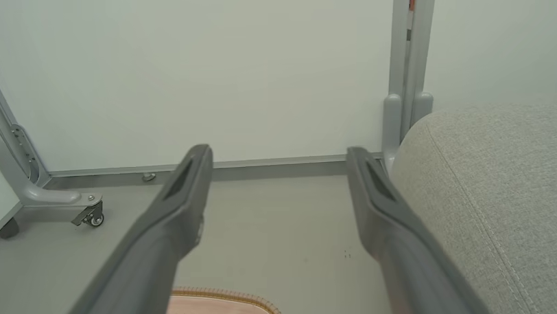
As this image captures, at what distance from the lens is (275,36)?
27.11 inches

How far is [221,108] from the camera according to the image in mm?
792

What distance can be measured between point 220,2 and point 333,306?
610mm

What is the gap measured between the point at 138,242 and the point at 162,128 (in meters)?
0.800

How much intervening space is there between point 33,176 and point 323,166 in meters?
0.784

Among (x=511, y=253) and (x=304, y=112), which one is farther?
(x=304, y=112)

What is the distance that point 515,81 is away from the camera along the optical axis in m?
0.715

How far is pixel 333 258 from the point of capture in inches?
27.23

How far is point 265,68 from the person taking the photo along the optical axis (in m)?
0.730

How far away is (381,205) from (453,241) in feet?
0.973

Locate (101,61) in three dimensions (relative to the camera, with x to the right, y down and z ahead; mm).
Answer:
(-402, -216, 733)

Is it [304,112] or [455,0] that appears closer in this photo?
[455,0]

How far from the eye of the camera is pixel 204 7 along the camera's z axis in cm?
66.0

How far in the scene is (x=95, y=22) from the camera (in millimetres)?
684

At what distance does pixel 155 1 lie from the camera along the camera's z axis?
25.87 inches

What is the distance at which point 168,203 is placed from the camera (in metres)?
0.088

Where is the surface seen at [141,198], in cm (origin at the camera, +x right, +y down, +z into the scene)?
(-37.1, 11.2, 91.2)

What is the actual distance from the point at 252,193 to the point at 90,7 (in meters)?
0.564

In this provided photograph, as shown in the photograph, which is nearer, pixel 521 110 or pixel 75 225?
pixel 521 110

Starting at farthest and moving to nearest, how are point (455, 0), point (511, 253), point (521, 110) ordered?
point (455, 0)
point (521, 110)
point (511, 253)

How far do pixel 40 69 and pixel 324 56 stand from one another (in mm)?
661

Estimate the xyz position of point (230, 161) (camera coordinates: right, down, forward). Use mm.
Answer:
(-125, 12, 878)

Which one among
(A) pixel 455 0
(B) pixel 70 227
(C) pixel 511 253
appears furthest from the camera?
(B) pixel 70 227
